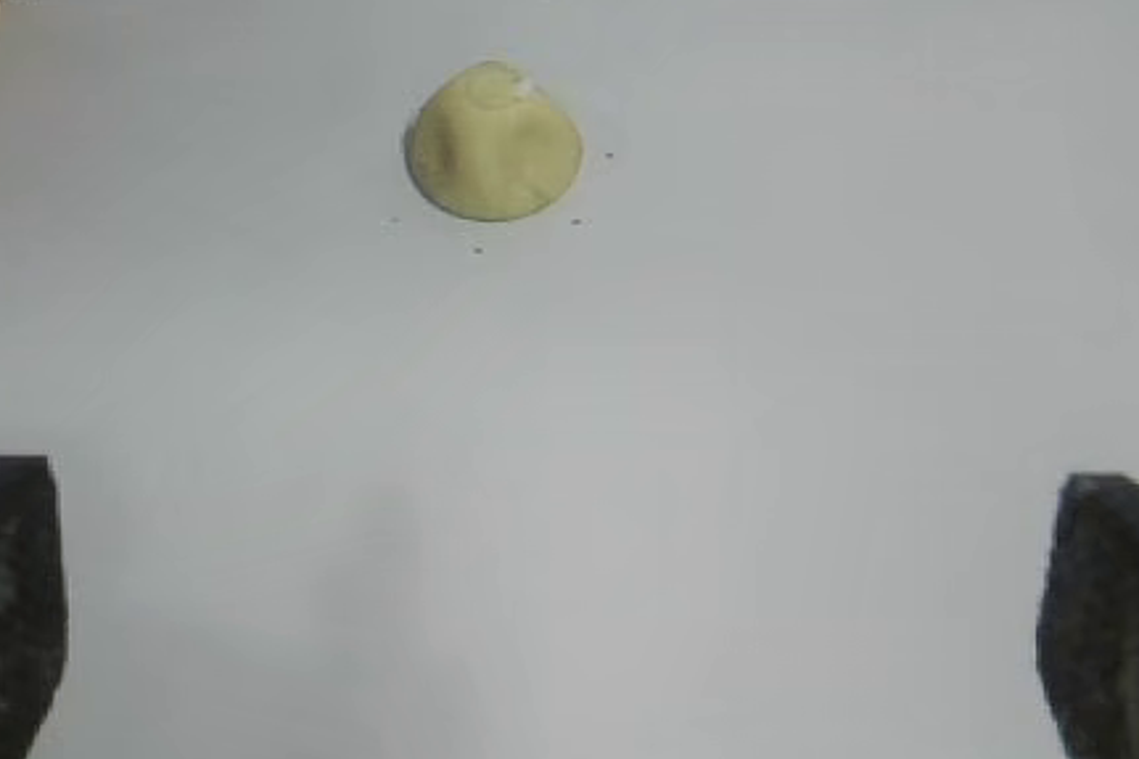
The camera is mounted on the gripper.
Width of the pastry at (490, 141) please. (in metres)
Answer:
0.056 metres or so.
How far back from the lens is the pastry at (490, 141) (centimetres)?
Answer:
Looks like 46.1 centimetres.
